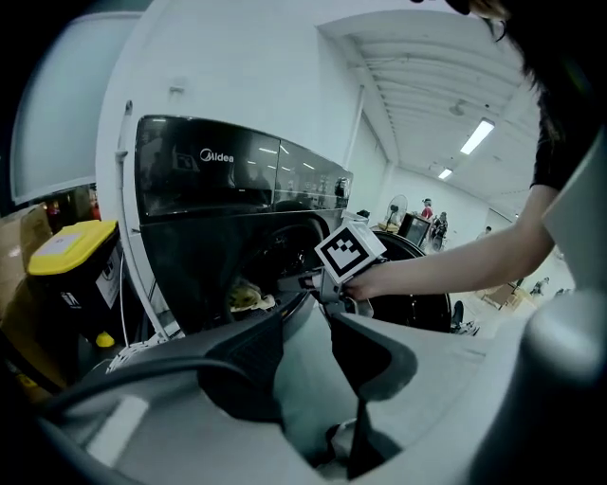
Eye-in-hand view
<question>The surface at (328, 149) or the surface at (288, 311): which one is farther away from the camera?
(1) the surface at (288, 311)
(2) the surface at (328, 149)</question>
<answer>(2) the surface at (328, 149)</answer>
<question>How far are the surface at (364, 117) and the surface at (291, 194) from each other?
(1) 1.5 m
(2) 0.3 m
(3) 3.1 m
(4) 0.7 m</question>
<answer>(3) 3.1 m</answer>
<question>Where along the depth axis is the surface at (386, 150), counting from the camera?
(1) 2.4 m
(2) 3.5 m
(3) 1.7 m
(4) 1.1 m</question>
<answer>(2) 3.5 m</answer>
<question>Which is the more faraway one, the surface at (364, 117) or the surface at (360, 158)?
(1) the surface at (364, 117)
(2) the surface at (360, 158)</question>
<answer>(2) the surface at (360, 158)</answer>
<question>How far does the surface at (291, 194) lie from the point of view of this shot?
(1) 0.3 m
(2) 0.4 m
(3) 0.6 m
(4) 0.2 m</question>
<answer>(1) 0.3 m</answer>
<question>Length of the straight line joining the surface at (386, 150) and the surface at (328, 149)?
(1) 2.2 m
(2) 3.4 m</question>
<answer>(2) 3.4 m</answer>
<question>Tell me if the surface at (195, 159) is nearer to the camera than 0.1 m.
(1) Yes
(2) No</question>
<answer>(2) No</answer>
